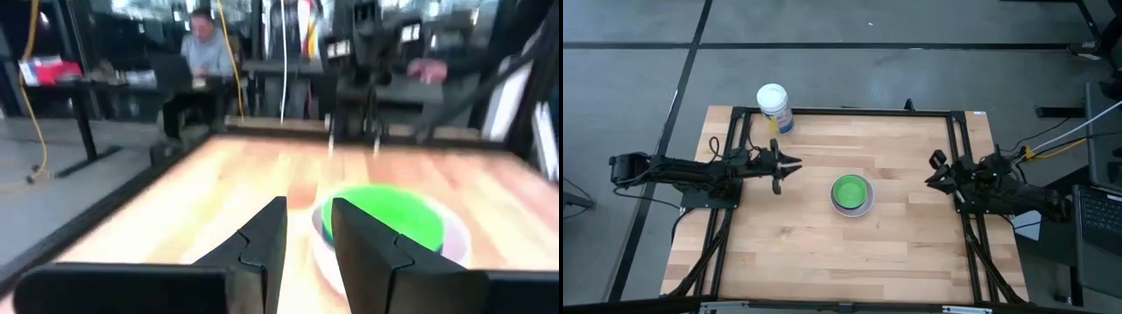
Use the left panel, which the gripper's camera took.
depth of the point at (150, 91)
Answer in millimetres.
1941 millimeters
Pick the nearer of the point at (38, 118) and the table at (253, 187).
the table at (253, 187)
Distance from the point at (150, 91) to the table at (253, 187)? Answer in millimetres.
1744 millimeters
Estimate the distance between the camera and the point at (453, 111). Answer in millimetres.
613 millimeters
which is nearer, the point at (3, 214) or the point at (140, 211)
the point at (140, 211)
the point at (467, 265) further than 600 millimeters from cam
no
How far into the scene is the point at (496, 242), counting from the camera? Answer in millimetres.
379 millimeters
Between the point at (3, 214) and the point at (453, 111), what's the distance? Answer in millimetres.
2616 millimeters
